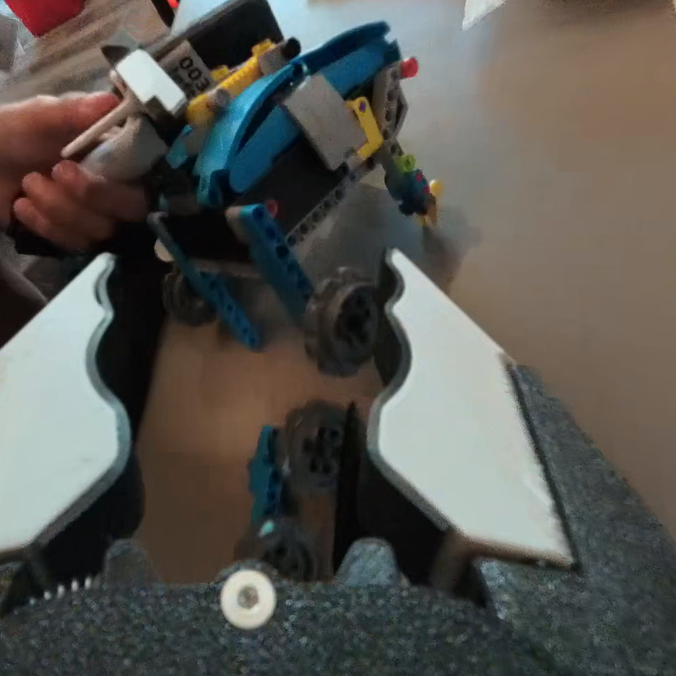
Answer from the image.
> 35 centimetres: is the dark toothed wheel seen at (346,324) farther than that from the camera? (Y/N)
N
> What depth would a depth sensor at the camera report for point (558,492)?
7.6 centimetres
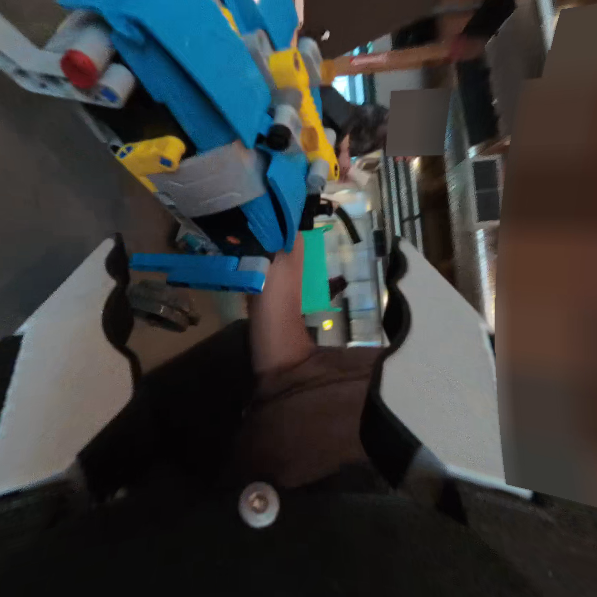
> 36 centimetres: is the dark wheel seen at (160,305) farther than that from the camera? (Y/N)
N
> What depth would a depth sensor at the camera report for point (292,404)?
39.6 centimetres
